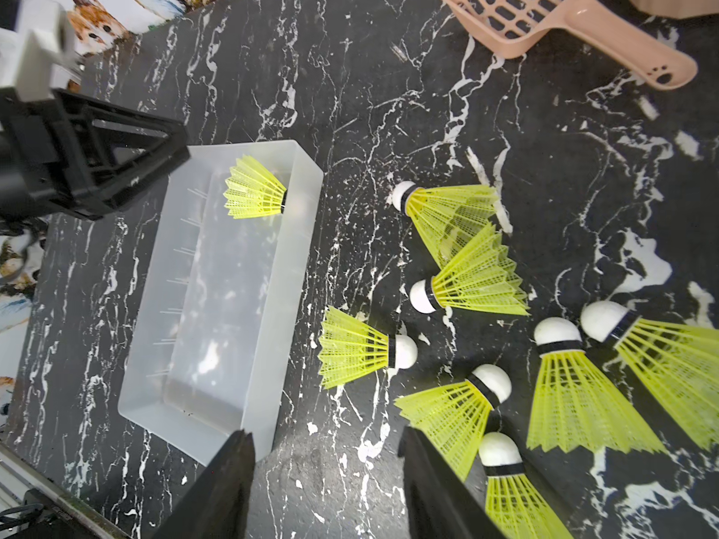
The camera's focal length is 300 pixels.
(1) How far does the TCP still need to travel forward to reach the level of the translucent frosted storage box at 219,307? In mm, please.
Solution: ~246 mm
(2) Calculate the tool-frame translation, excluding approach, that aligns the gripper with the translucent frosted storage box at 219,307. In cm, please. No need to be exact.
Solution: Left: 13 cm, down: 11 cm
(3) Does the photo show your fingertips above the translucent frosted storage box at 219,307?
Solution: No
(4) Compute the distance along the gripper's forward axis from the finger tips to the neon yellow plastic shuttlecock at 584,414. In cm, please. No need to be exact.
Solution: ~6 cm
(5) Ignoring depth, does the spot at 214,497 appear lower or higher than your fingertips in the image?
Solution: Lower
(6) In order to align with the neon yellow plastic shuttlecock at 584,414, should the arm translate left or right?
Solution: Right
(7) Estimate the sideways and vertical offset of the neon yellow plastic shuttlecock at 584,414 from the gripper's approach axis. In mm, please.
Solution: Right: 148 mm, down: 58 mm
